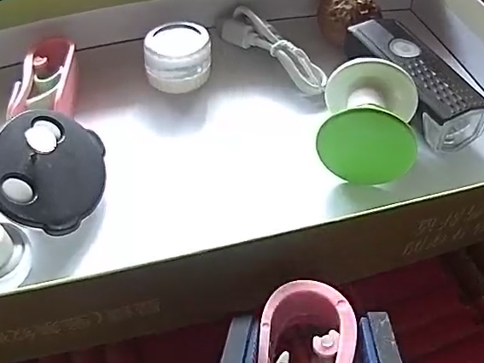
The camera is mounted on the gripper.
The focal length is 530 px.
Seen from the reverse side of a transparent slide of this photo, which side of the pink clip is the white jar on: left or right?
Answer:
right
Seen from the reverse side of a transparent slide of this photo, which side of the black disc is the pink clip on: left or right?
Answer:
left
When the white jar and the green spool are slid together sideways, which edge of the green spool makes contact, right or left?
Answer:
left
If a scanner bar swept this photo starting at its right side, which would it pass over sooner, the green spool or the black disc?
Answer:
the green spool
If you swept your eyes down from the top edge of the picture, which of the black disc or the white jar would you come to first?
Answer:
the white jar
